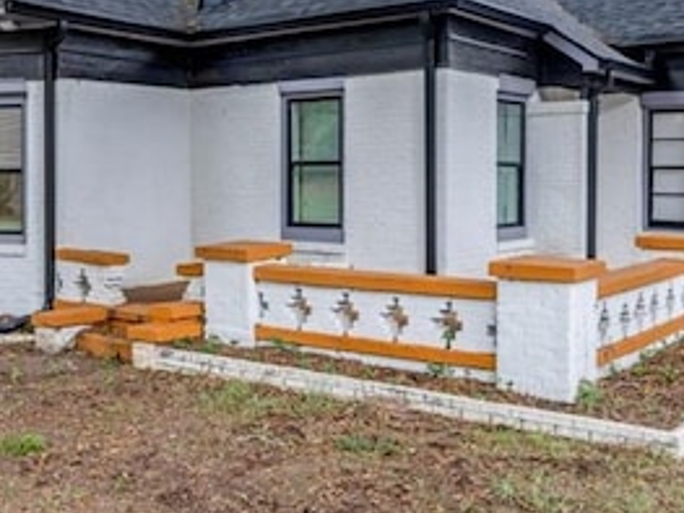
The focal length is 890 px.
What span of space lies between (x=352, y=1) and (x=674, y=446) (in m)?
5.80

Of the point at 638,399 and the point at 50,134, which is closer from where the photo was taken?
the point at 638,399

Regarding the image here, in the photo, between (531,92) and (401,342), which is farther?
(531,92)

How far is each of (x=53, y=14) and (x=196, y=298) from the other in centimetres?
358

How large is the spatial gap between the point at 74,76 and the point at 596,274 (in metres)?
6.27

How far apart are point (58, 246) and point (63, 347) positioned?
4.61 ft

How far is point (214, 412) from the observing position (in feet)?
22.5

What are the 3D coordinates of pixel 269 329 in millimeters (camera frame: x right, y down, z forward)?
(-698, 668, 8342)

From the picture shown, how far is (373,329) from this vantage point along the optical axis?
7.76 metres

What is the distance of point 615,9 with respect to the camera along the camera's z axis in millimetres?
13033

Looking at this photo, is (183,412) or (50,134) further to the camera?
(50,134)

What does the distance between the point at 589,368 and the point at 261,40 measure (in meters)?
5.67

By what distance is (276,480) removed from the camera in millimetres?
5412

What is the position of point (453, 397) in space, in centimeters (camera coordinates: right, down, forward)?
(82, 104, 677)

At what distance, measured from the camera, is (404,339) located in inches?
298

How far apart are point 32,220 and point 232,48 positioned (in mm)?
3193

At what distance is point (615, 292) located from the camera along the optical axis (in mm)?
7329

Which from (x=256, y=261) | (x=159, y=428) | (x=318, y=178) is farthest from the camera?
(x=318, y=178)

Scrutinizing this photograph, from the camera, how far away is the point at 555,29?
10344 millimetres

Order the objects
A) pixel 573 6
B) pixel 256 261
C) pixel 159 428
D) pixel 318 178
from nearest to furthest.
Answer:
pixel 159 428 → pixel 256 261 → pixel 318 178 → pixel 573 6

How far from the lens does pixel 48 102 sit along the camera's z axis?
9.66 metres

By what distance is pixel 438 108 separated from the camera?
363 inches

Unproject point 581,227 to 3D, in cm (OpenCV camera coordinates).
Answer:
(304, -39, 1155)
